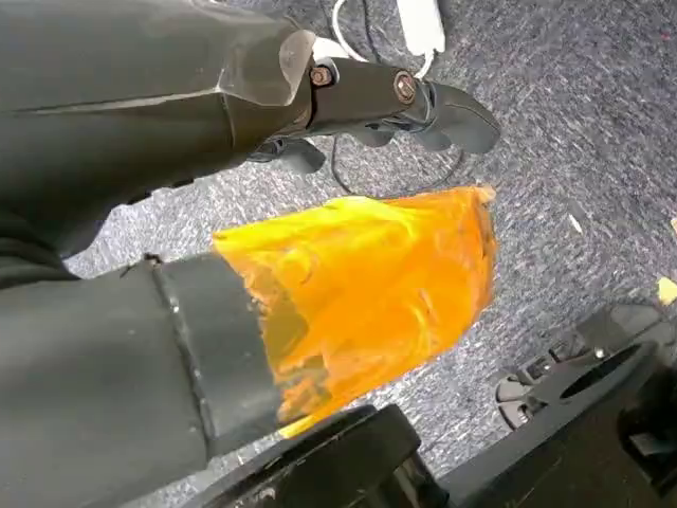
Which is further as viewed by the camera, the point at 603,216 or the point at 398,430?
the point at 603,216

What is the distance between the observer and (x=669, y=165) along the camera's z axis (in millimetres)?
489

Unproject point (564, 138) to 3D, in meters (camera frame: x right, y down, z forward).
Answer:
(0.292, -0.150, 0.559)

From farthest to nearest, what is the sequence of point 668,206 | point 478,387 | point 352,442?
point 478,387
point 668,206
point 352,442

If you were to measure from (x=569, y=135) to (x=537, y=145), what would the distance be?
1.60 inches

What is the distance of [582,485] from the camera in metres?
0.137

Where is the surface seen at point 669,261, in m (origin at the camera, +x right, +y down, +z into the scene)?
(0.385, 0.009, 0.490)

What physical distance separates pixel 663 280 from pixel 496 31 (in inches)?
15.62

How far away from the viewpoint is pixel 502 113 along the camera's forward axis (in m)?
0.607

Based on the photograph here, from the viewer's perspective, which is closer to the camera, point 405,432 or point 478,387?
point 405,432

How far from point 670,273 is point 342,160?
50.0cm

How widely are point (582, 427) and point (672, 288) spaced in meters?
0.457

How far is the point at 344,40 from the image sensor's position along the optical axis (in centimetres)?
75.6

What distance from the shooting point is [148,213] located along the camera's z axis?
3.511 ft

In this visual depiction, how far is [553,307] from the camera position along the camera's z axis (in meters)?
0.571

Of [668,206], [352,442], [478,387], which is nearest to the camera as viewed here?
[352,442]

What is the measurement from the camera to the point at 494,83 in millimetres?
614

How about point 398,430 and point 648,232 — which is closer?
point 398,430

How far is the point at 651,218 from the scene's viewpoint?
0.500 m

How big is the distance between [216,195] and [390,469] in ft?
2.842

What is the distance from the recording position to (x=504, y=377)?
2.021ft

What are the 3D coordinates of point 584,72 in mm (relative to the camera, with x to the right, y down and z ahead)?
(311, -230, 544)

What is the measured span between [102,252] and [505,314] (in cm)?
100.4
